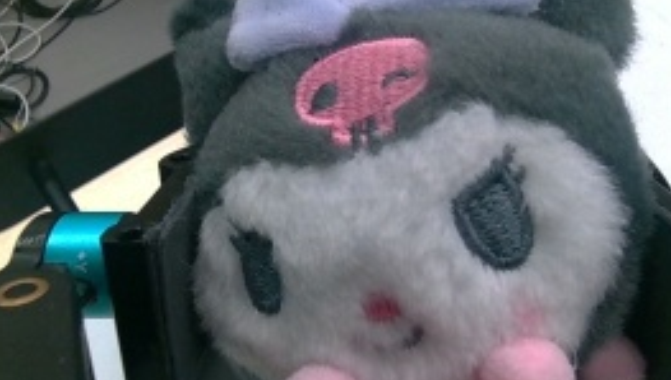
**Work out how far the plush toy at column 409, row 202 is from the camera's viewpoint. (in metres) No need to be exact. Number only.**
0.07

**Work out how far the spot at column 80, row 67 is from the camera's viewpoint. (in metres) No need to be exact. Number only.**
1.23

**The spot at column 460, row 320 is how far from the camera? (in metres) No need to be exact. Number only.**
0.07

**What's the distance to the spot at column 644, row 93 from the camera position? (in metres) No need to be exact. Number only.**
0.36

